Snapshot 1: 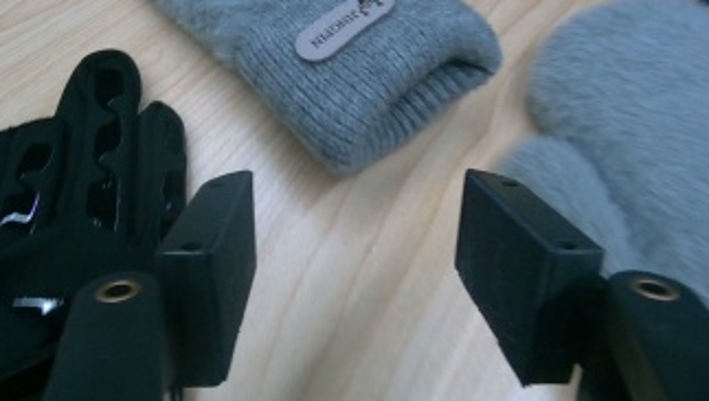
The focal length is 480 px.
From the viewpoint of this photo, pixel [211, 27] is 0.181 metres away.
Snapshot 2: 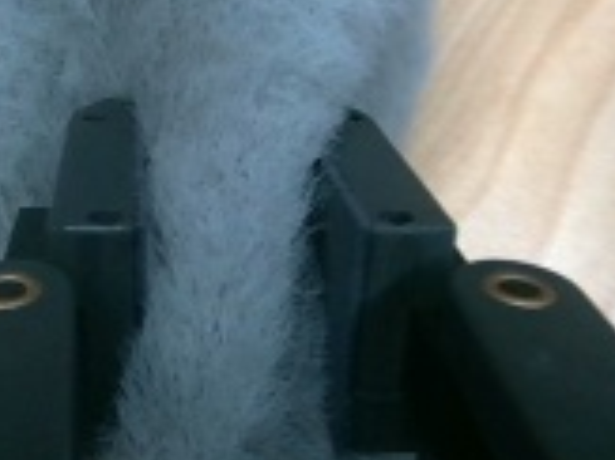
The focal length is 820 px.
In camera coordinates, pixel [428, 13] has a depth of 0.151 metres.
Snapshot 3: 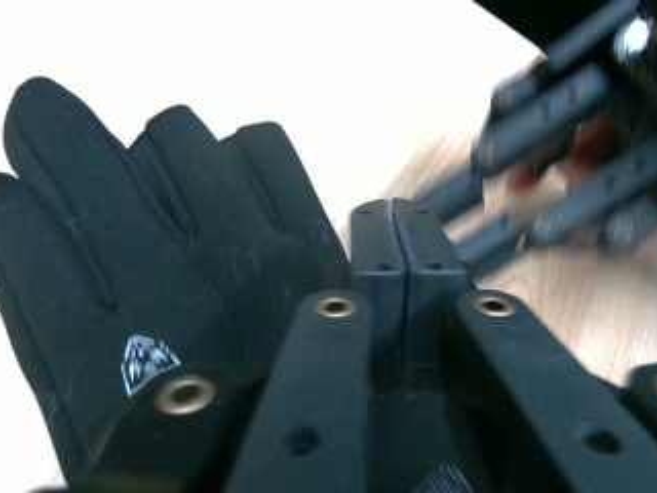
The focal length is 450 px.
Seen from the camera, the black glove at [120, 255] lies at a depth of 0.166 metres.
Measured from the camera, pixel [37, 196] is 0.167 metres away.
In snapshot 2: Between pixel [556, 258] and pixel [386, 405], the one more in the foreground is pixel [386, 405].
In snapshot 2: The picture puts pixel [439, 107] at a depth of 0.152 metres.
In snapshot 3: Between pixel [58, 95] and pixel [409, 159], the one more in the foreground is pixel [58, 95].
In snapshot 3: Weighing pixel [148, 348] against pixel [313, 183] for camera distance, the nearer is pixel [148, 348].
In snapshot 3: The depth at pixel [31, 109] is 0.183 metres.
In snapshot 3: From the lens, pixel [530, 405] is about 0.053 metres away.
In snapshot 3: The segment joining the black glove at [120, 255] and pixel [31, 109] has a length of 0.072 metres.
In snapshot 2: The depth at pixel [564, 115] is 0.158 metres.
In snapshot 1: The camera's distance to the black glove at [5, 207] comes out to 0.143 metres.
